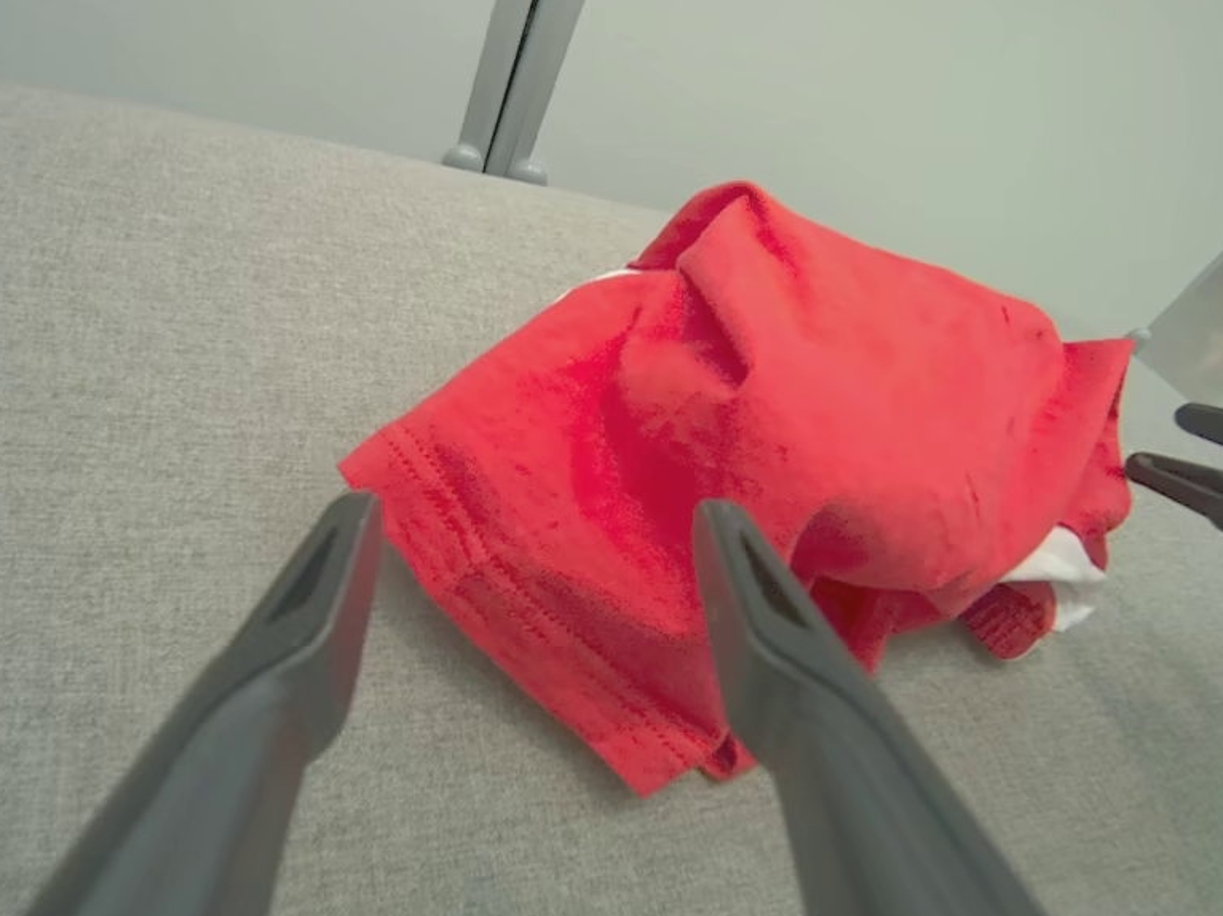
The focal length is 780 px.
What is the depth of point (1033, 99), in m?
0.820
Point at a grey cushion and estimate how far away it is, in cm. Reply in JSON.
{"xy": [51, 329], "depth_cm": 21.8}
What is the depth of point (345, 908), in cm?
14.8
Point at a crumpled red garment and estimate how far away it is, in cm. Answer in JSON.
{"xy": [770, 412], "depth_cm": 16.6}
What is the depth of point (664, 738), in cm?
17.6
